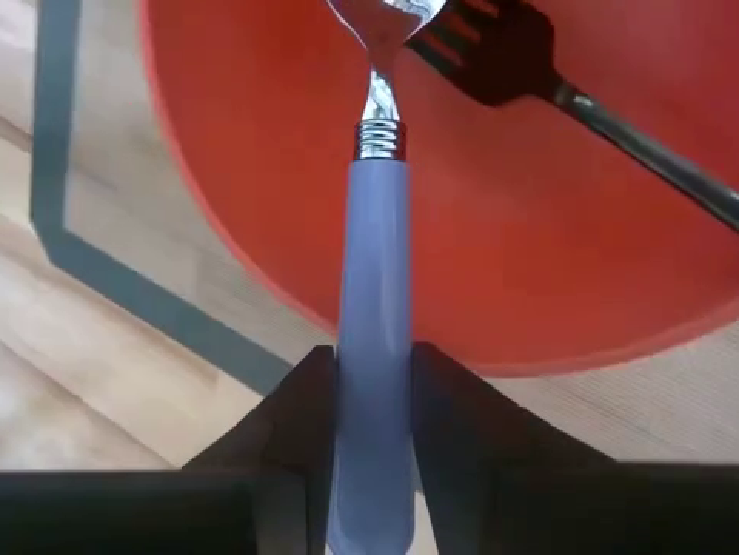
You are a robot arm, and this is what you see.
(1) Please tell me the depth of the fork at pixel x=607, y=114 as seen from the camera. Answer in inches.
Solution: 4.2 inches
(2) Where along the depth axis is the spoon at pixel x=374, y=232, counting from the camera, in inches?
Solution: 4.0 inches
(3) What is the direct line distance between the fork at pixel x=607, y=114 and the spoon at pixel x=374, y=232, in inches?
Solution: 2.1 inches
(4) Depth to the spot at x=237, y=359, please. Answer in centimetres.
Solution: 22.8 centimetres
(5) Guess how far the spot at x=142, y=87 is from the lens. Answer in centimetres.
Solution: 19.6 centimetres
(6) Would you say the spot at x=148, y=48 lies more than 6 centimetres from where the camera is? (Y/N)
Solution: Y
